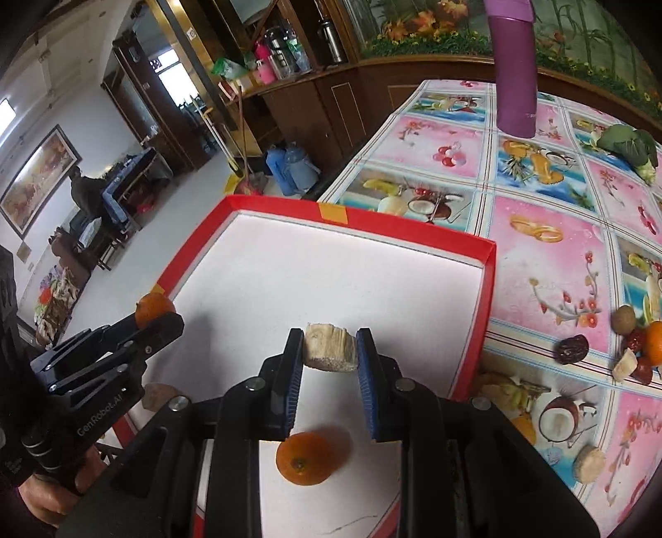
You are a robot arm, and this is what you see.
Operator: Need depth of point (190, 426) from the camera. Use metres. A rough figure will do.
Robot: 0.06 m
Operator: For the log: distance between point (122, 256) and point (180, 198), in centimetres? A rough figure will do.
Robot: 106 cm
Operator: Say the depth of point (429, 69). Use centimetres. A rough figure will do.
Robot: 81 cm
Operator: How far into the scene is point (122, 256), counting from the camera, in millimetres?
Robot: 2414 mm
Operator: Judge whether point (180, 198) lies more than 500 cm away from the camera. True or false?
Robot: false
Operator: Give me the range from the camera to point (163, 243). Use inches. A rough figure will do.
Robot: 82 in
